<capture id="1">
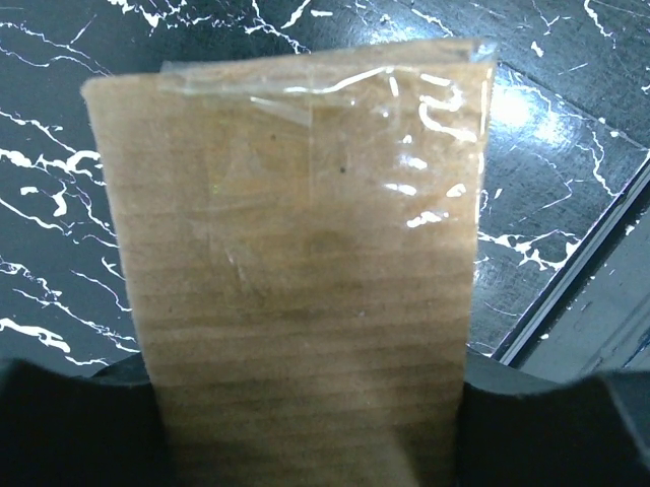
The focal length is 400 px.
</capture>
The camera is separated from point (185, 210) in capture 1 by 6.4 centimeters.
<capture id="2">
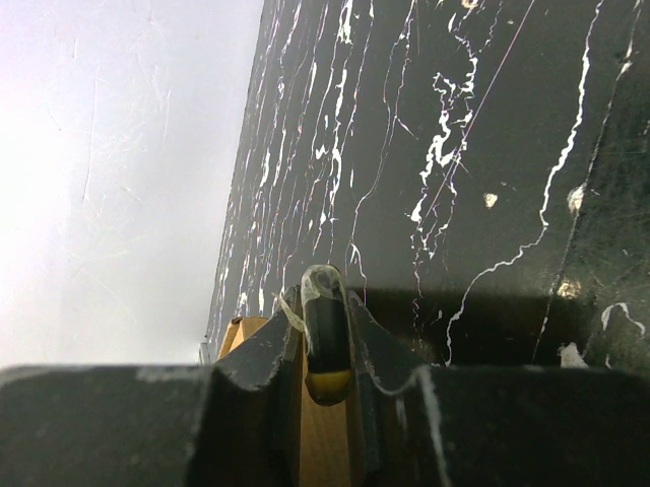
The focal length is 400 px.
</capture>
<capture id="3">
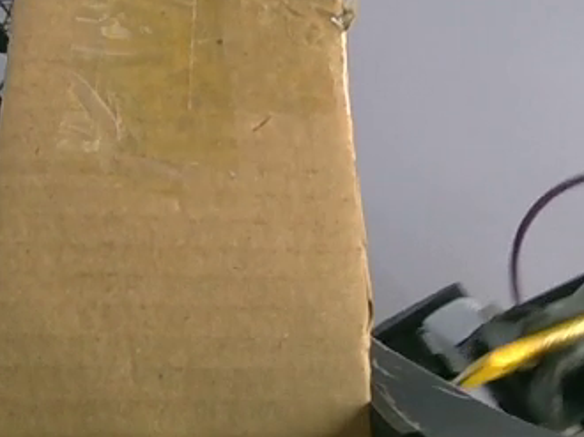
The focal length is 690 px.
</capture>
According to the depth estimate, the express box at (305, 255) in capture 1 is 6.7 centimeters from the camera.
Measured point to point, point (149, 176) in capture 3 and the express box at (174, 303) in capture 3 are 1.8 centimeters apart.
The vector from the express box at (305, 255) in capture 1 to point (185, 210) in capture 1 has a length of 2.1 centimeters.
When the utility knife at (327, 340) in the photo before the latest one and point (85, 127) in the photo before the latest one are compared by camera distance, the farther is point (85, 127) in the photo before the latest one.
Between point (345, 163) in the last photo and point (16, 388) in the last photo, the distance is 5.3 centimeters.
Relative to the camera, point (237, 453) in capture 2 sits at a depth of 4.9 centimeters.
